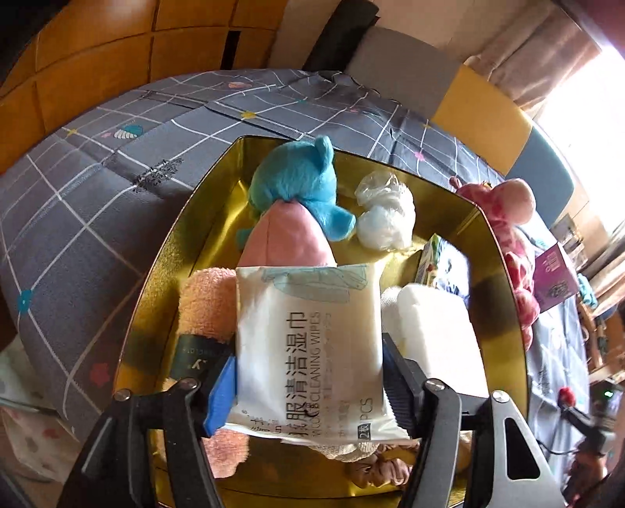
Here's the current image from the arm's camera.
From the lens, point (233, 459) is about 8.9 centimeters away.
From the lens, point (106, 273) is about 14.5 centimeters away.
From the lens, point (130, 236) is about 16.9 centimeters away.
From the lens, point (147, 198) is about 19.5 centimeters away.
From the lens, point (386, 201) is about 18.7 centimeters away.
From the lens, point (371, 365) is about 9.3 centimeters away.
